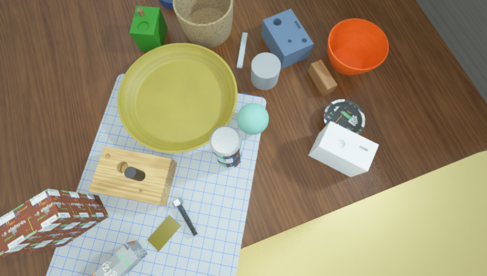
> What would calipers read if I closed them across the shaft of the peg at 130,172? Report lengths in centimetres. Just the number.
2.1
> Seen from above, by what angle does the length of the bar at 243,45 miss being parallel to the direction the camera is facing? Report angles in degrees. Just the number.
9
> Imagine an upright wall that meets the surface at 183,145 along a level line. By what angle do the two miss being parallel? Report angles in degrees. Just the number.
47
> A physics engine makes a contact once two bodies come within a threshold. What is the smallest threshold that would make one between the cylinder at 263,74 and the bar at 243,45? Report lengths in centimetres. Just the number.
2.6
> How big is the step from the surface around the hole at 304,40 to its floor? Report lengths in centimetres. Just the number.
0.8
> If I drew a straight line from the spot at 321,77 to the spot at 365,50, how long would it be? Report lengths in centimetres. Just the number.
14.1
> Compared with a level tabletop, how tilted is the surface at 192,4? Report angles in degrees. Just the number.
84
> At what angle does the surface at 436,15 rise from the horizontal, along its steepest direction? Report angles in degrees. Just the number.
90
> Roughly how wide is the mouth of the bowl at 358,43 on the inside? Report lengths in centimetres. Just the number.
12.3
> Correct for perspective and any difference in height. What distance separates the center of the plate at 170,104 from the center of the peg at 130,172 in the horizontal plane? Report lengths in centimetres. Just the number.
18.5
